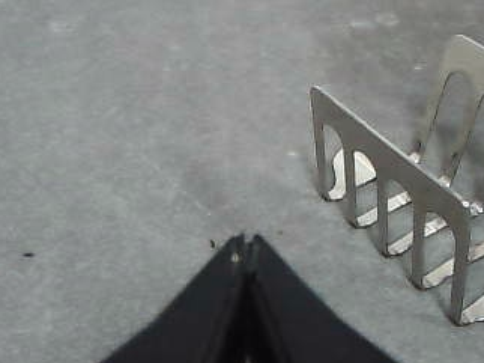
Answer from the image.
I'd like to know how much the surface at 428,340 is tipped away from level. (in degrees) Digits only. 0
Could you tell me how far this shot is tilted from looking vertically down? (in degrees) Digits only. 48
